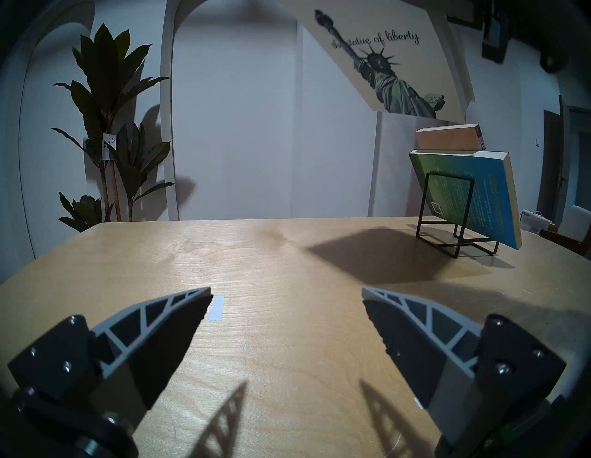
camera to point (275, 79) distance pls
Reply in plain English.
135.8 centimetres from the camera.
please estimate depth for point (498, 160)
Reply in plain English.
About 26.4 centimetres from the camera.
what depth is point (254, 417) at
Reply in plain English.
About 12.9 centimetres.
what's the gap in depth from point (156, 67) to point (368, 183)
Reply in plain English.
That's about 43.0 centimetres.
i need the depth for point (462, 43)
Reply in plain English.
Close to 129.6 centimetres.
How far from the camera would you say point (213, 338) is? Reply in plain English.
Estimated at 19.6 centimetres.
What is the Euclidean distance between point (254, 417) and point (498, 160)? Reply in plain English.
It's about 40.4 centimetres.
